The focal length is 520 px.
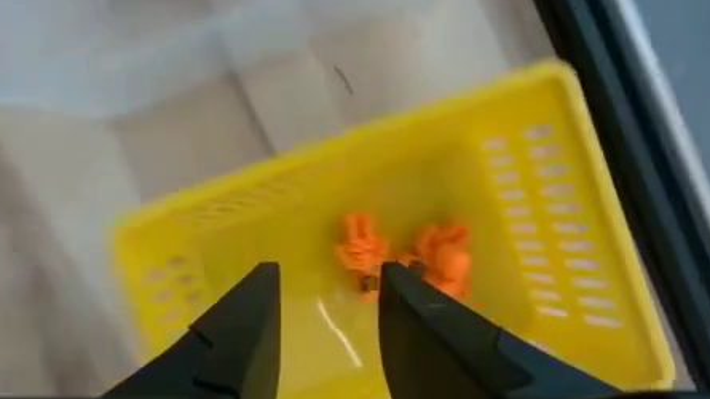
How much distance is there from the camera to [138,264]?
14.9cm

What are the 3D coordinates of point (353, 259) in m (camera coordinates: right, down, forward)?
(-0.001, 0.023, 0.202)

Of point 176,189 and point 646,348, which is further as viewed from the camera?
point 176,189

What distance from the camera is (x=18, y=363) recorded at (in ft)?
0.613

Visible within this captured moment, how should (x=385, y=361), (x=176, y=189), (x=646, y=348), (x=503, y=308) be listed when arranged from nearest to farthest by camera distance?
(x=385, y=361), (x=646, y=348), (x=176, y=189), (x=503, y=308)

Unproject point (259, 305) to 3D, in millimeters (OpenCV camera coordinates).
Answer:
(-16, 17, 82)

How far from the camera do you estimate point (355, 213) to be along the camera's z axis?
0.209 m

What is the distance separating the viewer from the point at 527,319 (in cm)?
22.4

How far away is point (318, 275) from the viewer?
0.208 metres

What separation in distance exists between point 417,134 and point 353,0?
0.234 ft

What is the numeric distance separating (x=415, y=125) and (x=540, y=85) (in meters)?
0.043

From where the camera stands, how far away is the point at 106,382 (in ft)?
0.636

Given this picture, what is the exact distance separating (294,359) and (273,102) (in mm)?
104

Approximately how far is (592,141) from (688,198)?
8.1 cm

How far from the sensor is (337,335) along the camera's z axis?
210 mm

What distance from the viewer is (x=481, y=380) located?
65 mm

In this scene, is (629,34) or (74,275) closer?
(74,275)

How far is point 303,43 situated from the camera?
212 mm

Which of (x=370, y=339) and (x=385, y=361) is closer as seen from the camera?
(x=385, y=361)

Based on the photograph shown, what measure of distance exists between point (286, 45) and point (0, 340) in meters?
0.163

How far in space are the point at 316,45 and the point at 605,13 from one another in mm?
114

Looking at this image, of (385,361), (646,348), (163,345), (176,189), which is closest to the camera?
(385,361)

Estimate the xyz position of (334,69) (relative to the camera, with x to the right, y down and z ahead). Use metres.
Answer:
(-0.009, -0.053, 0.214)
